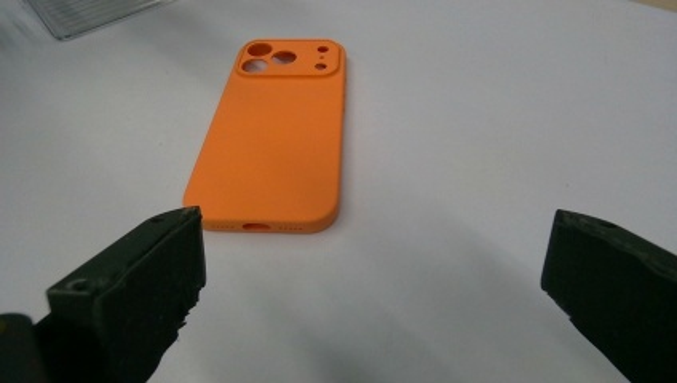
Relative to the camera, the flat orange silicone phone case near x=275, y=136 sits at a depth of 18.8 centimetres.
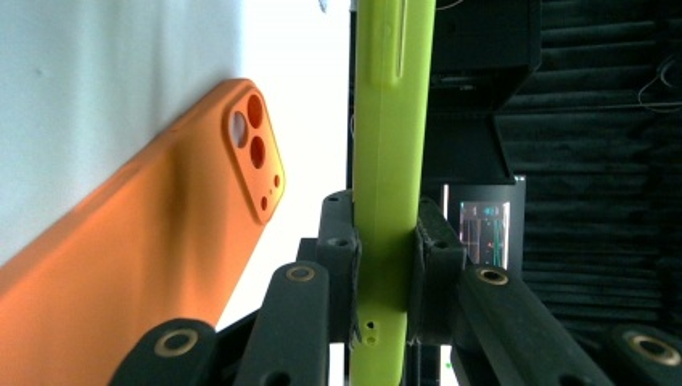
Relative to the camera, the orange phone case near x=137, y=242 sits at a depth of 10.5 centimetres.
